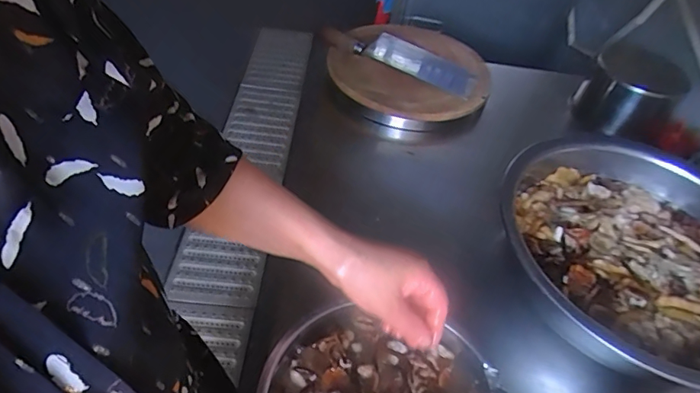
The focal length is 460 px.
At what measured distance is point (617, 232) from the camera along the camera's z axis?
67.5 cm

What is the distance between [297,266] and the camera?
58.23 inches

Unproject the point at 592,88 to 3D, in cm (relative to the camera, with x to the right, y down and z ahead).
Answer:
(52.3, -23.3, 100.4)

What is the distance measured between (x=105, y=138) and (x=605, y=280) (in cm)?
61.2

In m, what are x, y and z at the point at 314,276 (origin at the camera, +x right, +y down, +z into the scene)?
(-0.109, 0.247, 1.429)

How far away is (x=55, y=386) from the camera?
168 mm

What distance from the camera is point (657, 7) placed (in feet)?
3.79

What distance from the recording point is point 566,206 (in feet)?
2.31

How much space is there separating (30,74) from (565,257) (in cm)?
60.8

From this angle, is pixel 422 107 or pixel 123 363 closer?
pixel 123 363

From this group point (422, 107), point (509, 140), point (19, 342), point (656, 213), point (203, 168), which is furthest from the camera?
point (509, 140)

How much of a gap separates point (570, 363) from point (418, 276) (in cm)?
33.1

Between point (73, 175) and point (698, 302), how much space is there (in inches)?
28.38

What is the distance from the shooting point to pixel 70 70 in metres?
0.20

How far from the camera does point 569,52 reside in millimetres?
1611

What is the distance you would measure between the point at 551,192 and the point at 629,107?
1.095 feet

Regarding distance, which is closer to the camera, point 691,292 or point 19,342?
point 19,342

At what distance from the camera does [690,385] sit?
0.47m

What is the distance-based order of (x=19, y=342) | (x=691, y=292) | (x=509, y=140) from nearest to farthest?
(x=19, y=342) → (x=691, y=292) → (x=509, y=140)

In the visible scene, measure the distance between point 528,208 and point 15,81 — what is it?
0.65 metres

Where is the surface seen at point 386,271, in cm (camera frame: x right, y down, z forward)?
(3.1, 6.3, 39.1)

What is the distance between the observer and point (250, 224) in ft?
1.32
